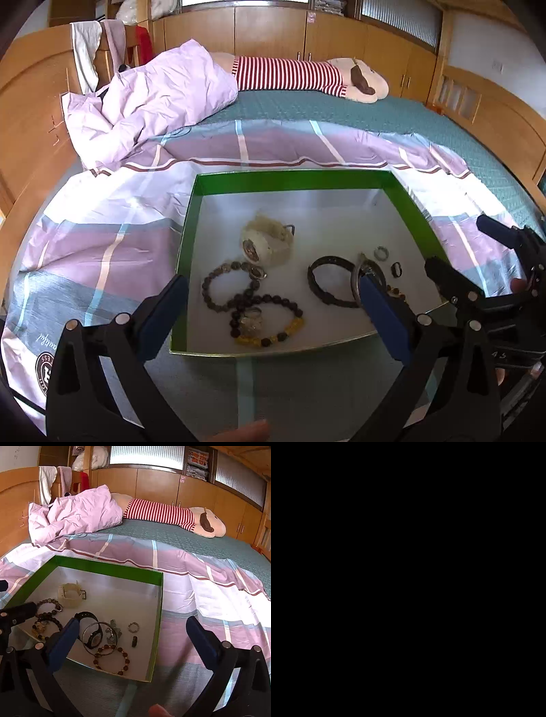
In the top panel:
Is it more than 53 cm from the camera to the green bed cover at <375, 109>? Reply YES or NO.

YES

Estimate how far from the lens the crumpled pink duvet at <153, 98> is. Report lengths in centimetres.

44.1 cm

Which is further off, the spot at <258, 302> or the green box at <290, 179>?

the green box at <290, 179>

